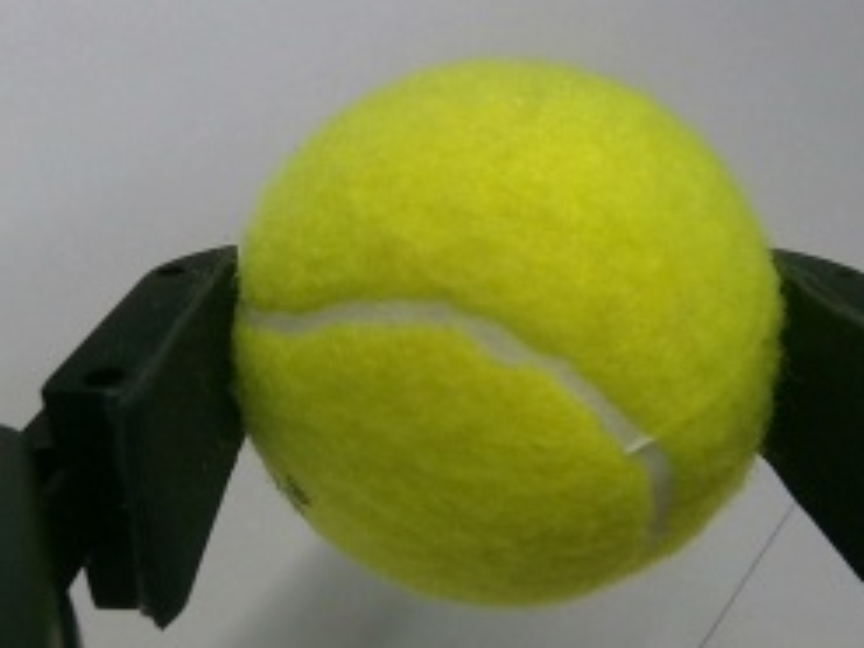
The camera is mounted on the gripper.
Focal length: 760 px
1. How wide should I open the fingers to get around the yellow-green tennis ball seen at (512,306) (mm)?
68 mm
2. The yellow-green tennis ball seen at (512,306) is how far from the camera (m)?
0.08 m
